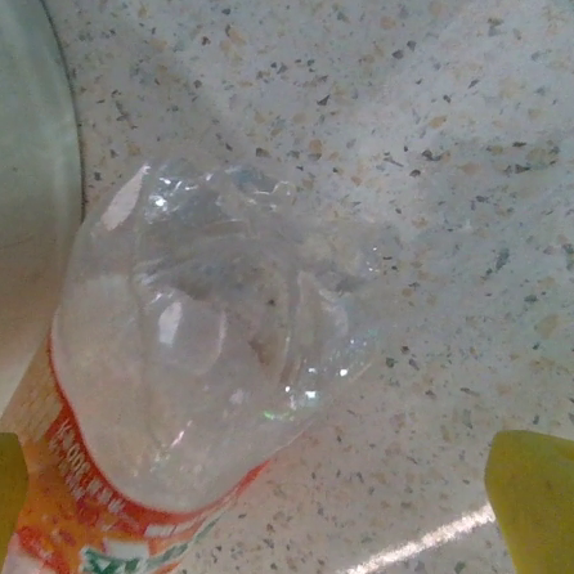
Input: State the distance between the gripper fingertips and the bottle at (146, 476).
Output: 0.020 m
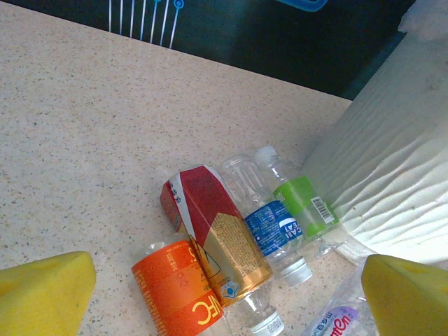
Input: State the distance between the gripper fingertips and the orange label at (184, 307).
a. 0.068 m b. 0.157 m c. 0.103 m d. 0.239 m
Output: b
